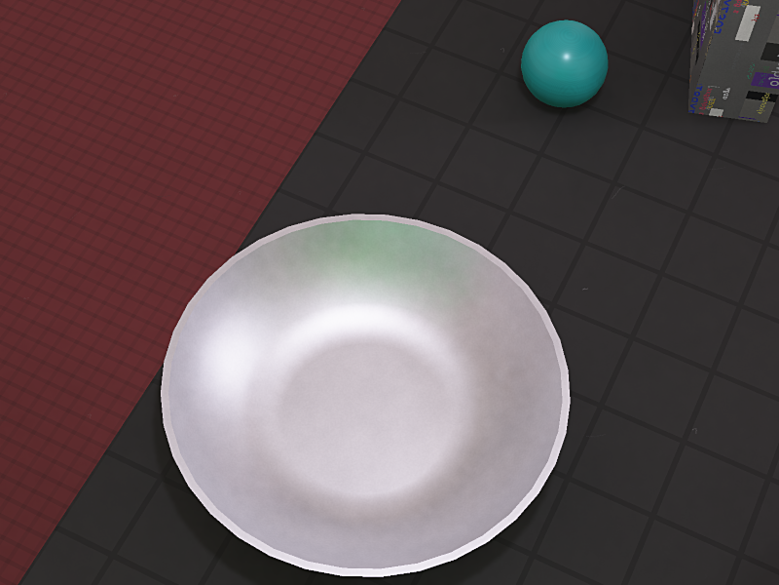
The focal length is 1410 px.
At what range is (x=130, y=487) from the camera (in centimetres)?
55.6

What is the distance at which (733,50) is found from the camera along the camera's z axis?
623 mm

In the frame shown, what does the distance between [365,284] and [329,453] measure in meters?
0.08

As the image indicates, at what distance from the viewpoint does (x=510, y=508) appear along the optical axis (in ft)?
1.71

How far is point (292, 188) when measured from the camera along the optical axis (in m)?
0.63

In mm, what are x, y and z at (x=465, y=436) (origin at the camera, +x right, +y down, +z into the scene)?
(31, 58, 567)

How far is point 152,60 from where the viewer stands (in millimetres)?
1741

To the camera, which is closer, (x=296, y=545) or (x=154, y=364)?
(x=296, y=545)

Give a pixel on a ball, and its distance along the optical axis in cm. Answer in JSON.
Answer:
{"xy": [564, 63], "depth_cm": 63.1}

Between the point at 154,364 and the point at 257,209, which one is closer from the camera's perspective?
the point at 154,364

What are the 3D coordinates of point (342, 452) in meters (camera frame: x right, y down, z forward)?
(-0.019, 0.064, 0.562)

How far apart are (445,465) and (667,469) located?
0.294ft

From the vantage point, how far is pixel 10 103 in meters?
1.70

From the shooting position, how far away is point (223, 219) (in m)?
1.62

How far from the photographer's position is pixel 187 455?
53.1 cm

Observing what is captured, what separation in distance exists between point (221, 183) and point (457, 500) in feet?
3.74

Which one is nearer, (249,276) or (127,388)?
(249,276)

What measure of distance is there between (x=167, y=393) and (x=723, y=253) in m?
0.25
